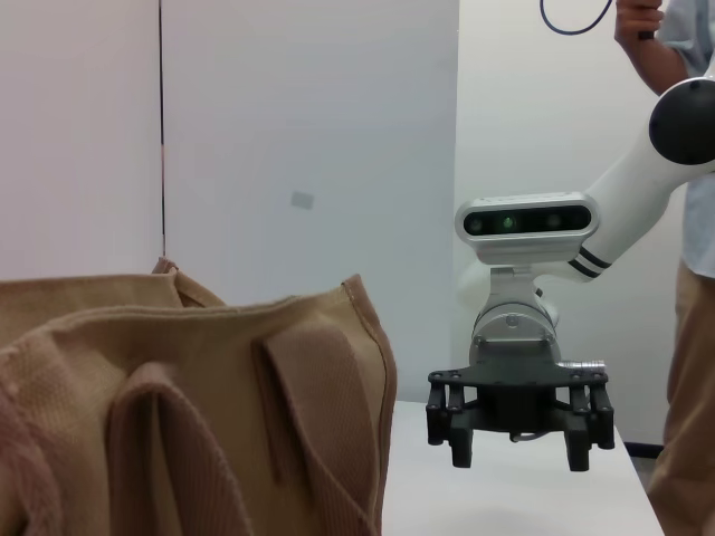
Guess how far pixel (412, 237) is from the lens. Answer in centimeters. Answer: It's 87.7 centimeters away.
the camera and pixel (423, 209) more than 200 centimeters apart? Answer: No.
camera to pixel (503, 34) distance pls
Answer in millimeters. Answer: It's roughly 1819 millimeters from the lens.
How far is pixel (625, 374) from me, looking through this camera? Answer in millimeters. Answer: It's roughly 2096 millimeters from the lens.
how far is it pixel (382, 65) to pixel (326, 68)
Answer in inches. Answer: roughly 2.9 inches
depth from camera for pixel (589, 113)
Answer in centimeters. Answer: It's 179.3 centimeters away.
